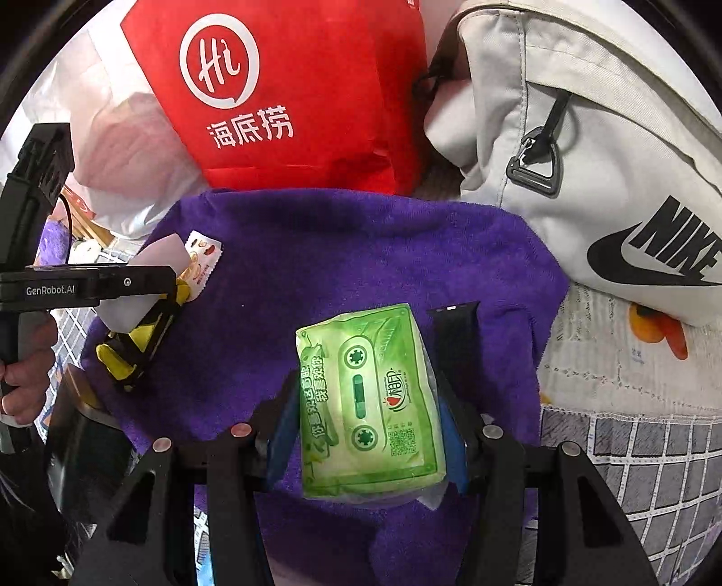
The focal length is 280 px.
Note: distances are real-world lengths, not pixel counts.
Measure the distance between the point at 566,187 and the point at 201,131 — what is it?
28.5cm

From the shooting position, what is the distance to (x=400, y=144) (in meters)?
0.17

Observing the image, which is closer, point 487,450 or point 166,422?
point 487,450

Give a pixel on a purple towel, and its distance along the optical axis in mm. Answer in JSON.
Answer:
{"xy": [352, 253], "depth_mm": 194}

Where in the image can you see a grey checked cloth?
(632, 464)

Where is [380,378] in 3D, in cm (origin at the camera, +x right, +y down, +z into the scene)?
(0.5, 2.7, 10.2)

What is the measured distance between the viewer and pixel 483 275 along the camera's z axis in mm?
150

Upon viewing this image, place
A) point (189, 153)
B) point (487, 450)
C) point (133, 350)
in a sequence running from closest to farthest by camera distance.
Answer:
point (487, 450) → point (133, 350) → point (189, 153)

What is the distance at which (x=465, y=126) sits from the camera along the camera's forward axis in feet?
0.47

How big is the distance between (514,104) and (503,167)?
41 millimetres

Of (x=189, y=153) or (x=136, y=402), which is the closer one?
(x=136, y=402)

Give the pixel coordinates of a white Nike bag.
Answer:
[587, 158]

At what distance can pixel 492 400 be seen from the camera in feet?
0.38

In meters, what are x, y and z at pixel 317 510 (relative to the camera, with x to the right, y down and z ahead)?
(-0.025, 0.106, 0.114)

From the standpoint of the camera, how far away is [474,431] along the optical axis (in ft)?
0.24

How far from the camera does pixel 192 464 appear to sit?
0.06 metres

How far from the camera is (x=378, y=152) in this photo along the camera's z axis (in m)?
0.16

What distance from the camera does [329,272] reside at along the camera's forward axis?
19.0cm

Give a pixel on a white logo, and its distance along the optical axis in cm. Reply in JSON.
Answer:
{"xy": [283, 123], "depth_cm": 15.7}

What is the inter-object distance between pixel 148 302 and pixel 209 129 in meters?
0.16

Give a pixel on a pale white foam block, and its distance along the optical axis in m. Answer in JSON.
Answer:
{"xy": [158, 257], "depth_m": 0.152}

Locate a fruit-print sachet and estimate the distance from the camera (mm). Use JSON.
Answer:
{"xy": [205, 253], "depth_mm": 220}

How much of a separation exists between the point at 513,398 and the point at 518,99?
160mm
